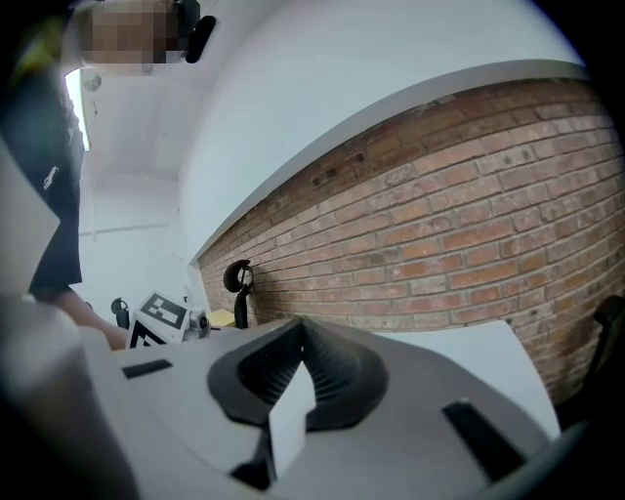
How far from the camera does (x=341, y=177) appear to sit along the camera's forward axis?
49.1cm

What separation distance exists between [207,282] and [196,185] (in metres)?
1.189

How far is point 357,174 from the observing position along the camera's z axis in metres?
0.455

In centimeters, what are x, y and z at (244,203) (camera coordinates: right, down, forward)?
(-32.9, -22.2, 67.0)

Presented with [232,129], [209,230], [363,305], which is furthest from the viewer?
[209,230]

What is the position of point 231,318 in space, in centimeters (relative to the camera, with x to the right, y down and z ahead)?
(-65.8, 57.4, 106.5)

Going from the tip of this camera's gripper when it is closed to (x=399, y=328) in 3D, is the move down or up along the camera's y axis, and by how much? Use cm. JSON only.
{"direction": "down", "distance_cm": 21.9}

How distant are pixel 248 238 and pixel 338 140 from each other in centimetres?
73.7

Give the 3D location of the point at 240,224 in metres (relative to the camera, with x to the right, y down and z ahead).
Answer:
(-0.475, -0.166, 0.923)

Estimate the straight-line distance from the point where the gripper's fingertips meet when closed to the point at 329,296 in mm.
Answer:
505

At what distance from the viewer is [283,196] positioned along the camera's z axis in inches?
26.13

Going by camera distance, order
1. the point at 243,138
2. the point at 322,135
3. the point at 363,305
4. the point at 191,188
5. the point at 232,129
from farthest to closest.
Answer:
the point at 191,188, the point at 232,129, the point at 243,138, the point at 363,305, the point at 322,135

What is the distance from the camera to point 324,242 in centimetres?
56.8

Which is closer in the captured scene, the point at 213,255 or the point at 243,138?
the point at 243,138

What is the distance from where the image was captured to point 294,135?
41.7 cm

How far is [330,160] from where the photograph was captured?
1.647ft

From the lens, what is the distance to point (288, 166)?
19.17 inches

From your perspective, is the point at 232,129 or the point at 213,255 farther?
the point at 213,255

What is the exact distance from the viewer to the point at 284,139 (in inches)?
17.43

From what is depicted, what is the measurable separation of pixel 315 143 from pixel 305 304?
0.647 meters

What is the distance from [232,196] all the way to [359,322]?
0.830 metres

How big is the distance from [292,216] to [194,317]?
1.809 ft

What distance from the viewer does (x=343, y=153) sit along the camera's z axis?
0.470 metres

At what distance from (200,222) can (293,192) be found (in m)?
0.987

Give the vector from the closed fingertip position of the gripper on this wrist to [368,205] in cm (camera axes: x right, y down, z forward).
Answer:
(19.0, -19.4, 34.5)

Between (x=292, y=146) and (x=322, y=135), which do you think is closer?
(x=322, y=135)

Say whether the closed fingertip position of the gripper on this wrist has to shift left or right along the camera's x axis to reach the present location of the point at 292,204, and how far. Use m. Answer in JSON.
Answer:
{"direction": "left", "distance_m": 0.080}
